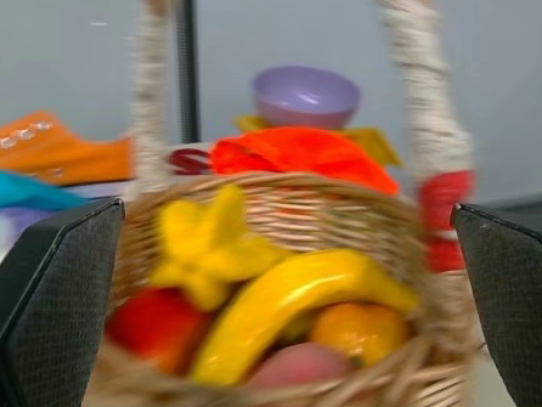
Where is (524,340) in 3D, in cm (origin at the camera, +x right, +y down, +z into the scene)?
(4.0, 2.2, 7.9)

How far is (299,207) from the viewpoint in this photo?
1.071 feet

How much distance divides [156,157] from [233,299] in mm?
94

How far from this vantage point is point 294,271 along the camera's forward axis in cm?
25.4

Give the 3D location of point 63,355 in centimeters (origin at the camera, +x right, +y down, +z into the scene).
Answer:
(-3.1, 2.3, 6.9)

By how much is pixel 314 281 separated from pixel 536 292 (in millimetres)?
179

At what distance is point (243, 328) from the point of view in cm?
23.4

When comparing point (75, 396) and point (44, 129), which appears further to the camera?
point (44, 129)

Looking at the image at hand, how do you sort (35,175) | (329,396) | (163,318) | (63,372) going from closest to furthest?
1. (63,372)
2. (329,396)
3. (163,318)
4. (35,175)

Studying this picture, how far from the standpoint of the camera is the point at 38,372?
0.205 ft

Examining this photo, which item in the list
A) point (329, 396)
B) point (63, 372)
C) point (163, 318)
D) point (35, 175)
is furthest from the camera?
point (35, 175)

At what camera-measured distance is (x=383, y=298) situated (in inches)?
10.42

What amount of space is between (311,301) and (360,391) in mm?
95

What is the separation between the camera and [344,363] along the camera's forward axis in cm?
21.9

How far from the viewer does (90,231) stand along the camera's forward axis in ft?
0.27

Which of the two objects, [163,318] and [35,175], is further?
[35,175]

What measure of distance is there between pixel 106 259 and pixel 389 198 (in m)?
0.24

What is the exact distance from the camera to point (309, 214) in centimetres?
32.6

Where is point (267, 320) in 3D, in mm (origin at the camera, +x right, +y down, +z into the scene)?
(-2, 57, 237)

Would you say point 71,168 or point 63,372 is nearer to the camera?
point 63,372

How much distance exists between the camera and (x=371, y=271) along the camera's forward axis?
0.874 ft

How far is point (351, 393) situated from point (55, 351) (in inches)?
4.31

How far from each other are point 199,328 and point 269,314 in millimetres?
38
